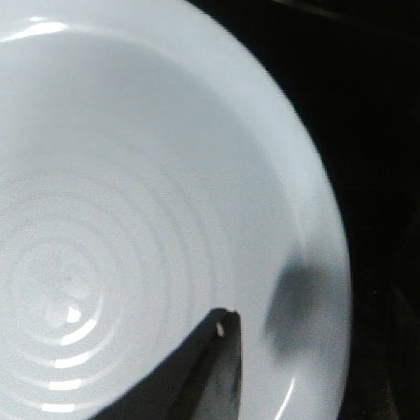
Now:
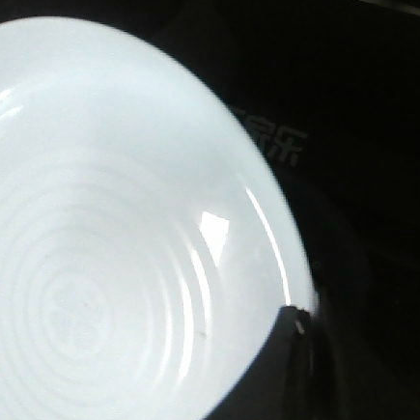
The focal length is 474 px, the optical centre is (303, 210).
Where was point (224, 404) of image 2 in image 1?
on the gripper
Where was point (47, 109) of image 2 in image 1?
out of view
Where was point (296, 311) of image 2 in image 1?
on the gripper
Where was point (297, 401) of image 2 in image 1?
on the gripper
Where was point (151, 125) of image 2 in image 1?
out of view
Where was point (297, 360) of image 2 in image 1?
on the gripper
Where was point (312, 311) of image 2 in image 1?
on the gripper
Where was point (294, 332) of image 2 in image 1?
on the gripper
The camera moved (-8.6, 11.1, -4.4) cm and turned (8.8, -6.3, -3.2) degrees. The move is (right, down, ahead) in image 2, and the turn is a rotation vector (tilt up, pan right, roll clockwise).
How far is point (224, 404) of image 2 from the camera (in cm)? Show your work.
Same point in image 1: it moves with the camera, so can't triangulate
Depth by eye ≈ 7.4 cm
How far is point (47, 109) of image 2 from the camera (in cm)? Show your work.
Same point in image 1: out of view, so can't triangulate
Depth by eye ≈ 14.8 cm
